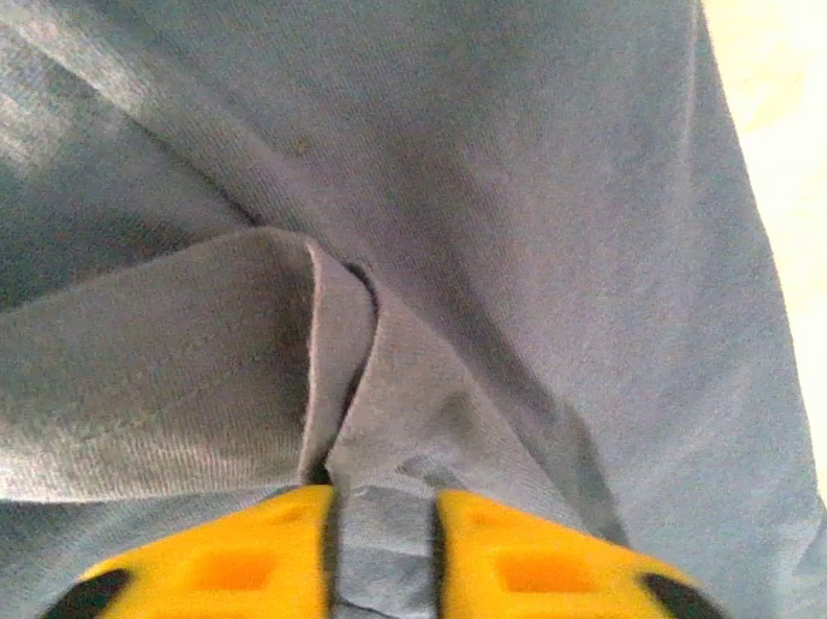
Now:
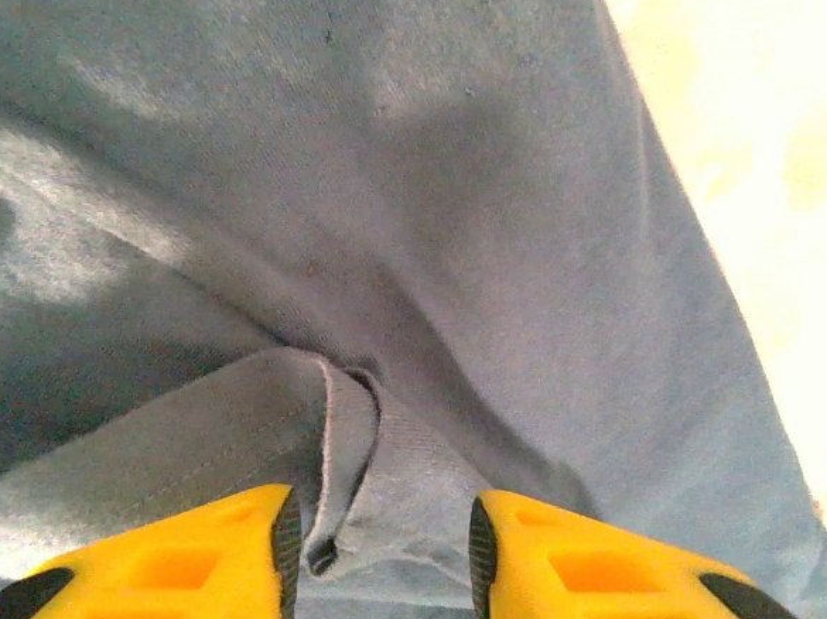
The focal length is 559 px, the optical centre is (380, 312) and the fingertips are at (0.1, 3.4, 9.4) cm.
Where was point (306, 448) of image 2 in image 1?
[289, 348]
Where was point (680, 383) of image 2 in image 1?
[702, 332]
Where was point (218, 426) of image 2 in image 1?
[181, 317]
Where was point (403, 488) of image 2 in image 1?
[403, 400]
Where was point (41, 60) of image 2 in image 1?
out of view
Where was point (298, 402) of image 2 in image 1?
[281, 291]
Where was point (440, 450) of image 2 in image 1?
[446, 360]
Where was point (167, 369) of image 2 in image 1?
[120, 247]
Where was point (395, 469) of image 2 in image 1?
[394, 377]
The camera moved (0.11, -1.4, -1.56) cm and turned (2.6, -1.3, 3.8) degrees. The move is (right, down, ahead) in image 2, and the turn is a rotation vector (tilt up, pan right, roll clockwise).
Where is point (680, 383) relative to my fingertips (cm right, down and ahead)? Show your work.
In image 1: (702, 332)
Lens distortion: small
Without the rotation = (702, 332) rotated by (-2.6, 1.3, -3.8) degrees = (721, 336)
Shift in y = 336 - 383 = -47 px
Pixels from centre = 336 - 312 = 24 px
Depth = (focal length × move down - pixels from centre × move ahead) / shift = (559 × (-1.4) - 24 × (-1.56)) / (-47) = (-782.6 - (-37.44)) / (-47) = -745.16 / (-47) = 15.9 cm
Right of the camera = (x - centre x) × depth / focal length = (680 - 380) × 15.9 / 559 = 8.5 cm
Down from the camera = (y - centre y) × depth / focal length = (383 - 312) × 15.9 / 559 = 2.0 cm
From the fingertips = (right, down, depth) - fingertips = (8.5, 2.0, 15.9) - (0.1, 3.4, 9.4) = (8.4, -1.4, 6.5) cm
Between the fingers? no
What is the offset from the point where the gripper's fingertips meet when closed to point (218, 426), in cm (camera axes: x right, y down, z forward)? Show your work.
In image 1: (181, 317)
Lens distortion: small
Without the rotation = (181, 317) rotated by (-2.6, 1.3, -3.8) degrees = (196, 355)
Shift in y = 355 - 426 = -71 px
Pixels from centre = 355 - 312 = 43 px
Depth = (focal length × move down - pixels from centre × move ahead) / shift = (559 × (-1.4) - 43 × (-1.56)) / (-71) = (-782.6 - (-67.08)) / (-71) = -715.52 / (-71) = 10.1 cm
Right of the camera = (x - centre x) × depth / focal length = (218 - 380) × 10.1 / 559 = -2.9 cm
Down from the camera = (y - centre y) × depth / focal length = (426 - 312) × 10.1 / 559 = 2.1 cm
From the fingertips = (right, down, depth) - fingertips = (-2.9, 2.1, 10.1) - (0.1, 3.4, 9.4) = (-3.0, -1.3, 0.7) cm
Between the fingers? maybe
